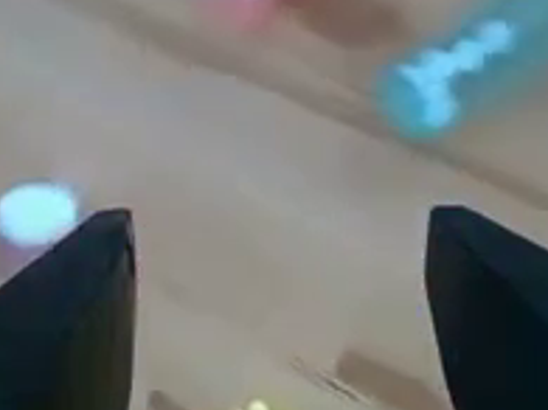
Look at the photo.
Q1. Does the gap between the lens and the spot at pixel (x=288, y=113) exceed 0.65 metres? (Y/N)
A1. N.

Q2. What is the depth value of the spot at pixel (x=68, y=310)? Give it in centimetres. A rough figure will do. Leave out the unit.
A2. 8

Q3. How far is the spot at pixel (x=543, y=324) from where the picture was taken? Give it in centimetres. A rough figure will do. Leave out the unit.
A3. 8

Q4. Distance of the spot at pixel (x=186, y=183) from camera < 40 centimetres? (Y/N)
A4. Y.

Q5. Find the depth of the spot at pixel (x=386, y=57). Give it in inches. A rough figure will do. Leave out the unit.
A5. 10

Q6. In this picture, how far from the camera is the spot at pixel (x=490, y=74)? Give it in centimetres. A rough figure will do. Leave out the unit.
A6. 23

